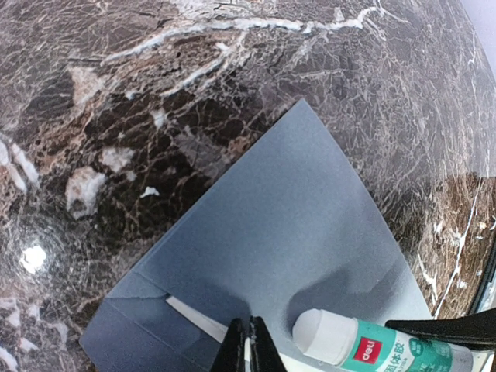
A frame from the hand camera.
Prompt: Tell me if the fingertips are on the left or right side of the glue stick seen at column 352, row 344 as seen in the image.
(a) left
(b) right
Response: (a) left

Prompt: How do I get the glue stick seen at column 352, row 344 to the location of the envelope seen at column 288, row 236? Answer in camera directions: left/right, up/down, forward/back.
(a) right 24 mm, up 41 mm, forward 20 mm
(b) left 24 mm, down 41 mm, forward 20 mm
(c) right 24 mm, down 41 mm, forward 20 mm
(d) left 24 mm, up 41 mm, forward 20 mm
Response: (d) left 24 mm, up 41 mm, forward 20 mm

